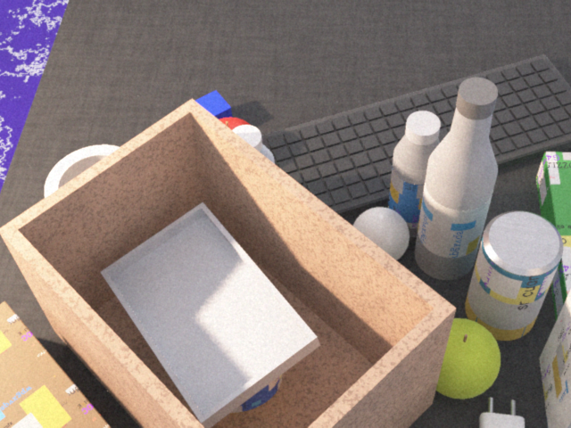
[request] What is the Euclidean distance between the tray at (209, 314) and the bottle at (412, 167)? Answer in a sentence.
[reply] Measured point to point, the tray at (209, 314) and the bottle at (412, 167) are 22.9 centimetres apart.
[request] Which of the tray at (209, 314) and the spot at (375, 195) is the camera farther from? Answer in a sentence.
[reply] Of the two, the tray at (209, 314) and the spot at (375, 195), the farther is the spot at (375, 195).
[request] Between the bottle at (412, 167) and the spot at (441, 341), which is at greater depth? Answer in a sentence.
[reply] Out of the bottle at (412, 167) and the spot at (441, 341), the one further from the camera is the bottle at (412, 167).
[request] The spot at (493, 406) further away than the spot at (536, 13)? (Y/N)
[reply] N
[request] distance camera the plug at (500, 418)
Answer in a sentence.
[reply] Along the camera's viewing axis, the plug at (500, 418) is 70.7 centimetres out.
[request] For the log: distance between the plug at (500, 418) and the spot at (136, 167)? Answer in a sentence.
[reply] A straight line from the plug at (500, 418) to the spot at (136, 167) would be 38.0 centimetres long.
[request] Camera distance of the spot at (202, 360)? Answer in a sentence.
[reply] The spot at (202, 360) has a depth from the camera of 67.6 centimetres.
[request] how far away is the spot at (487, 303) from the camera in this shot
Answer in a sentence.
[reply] From where the picture was taken, the spot at (487, 303) is about 72.9 centimetres away.
